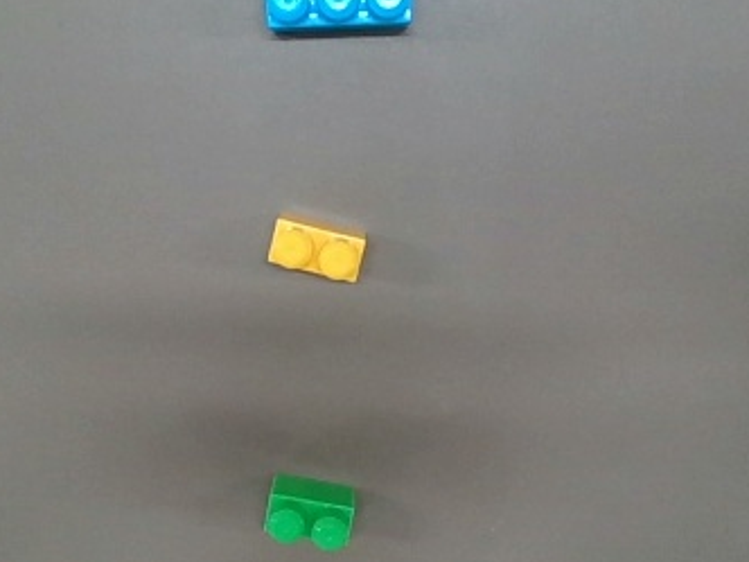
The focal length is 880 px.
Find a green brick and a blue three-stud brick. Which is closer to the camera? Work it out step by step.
Green brick: at (314, 508), depth ≈ 63.4 cm
Blue three-stud brick: at (344, 1), depth ≈ 55.8 cm
Depths: 55.8 < 63.4
Answer: blue three-stud brick
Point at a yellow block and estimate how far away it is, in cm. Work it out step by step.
Position in the image: (303, 247)
Endpoints: (271, 238), (361, 260)
Apparent size = √((361 − 271)² + (260 − 238)²) = 93 px
Actual size ≈ 6.3 cm
Distance from the camera = focal length × actual size ÷ apparent size = 880 × 6.3 ÷ 93 = 59.6 cm
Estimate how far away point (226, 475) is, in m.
0.67
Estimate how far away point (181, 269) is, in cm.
63.9
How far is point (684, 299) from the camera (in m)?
0.64
